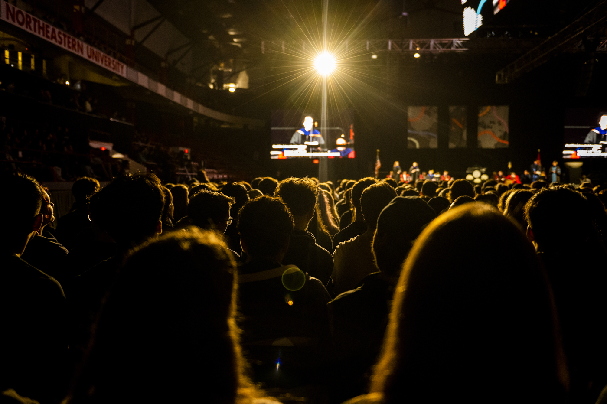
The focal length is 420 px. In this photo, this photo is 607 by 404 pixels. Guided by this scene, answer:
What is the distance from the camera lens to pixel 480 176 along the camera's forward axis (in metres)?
20.6

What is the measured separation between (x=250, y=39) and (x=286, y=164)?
7.67 m

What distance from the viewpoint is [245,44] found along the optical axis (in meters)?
25.1

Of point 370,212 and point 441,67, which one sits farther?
point 441,67

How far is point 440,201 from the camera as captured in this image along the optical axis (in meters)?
4.22

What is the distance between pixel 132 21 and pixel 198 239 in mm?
22157

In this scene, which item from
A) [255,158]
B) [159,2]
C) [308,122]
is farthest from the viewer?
[255,158]

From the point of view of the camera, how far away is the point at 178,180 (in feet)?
62.3

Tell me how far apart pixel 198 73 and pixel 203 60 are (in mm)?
965

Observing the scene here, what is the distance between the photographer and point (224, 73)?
29.0 metres

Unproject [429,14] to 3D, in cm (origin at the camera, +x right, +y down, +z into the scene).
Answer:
(686, -1020, 2272)

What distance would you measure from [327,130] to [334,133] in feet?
1.34

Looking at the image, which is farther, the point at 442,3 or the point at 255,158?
the point at 255,158

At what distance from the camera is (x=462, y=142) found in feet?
72.5

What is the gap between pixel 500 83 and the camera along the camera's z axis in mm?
21328

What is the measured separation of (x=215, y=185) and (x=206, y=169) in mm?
18583

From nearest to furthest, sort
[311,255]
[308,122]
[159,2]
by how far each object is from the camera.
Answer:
[311,255] → [159,2] → [308,122]

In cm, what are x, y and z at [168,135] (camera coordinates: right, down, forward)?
(-815, -401, 2525)

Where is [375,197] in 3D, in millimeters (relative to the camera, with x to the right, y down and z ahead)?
(504, -35, 2924)

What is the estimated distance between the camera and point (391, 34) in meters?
19.3

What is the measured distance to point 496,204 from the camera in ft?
15.6

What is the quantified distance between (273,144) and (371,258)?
73.2ft
